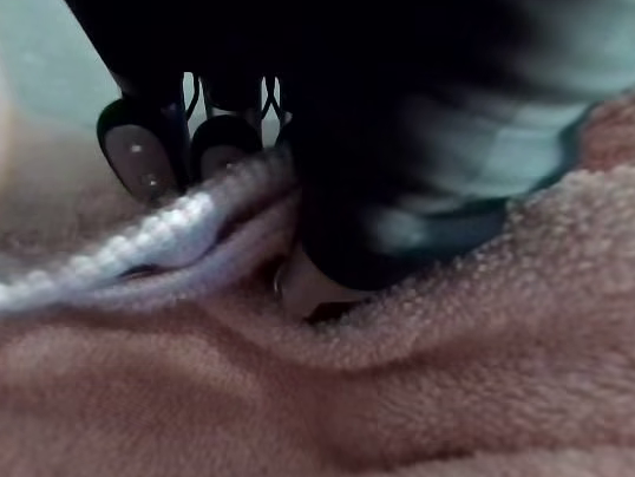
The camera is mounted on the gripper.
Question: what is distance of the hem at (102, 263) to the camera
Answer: 3.4 in

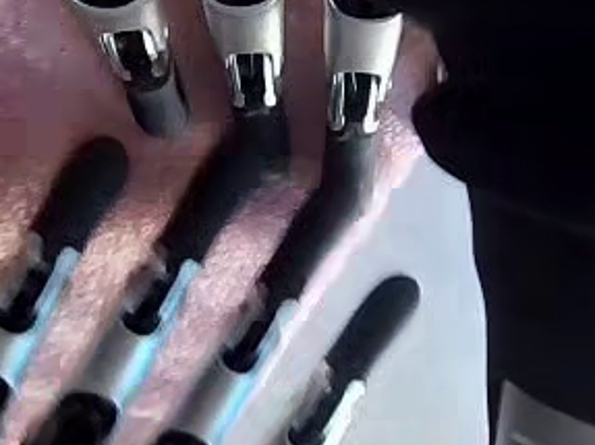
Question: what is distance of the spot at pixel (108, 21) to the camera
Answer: 5.5 in

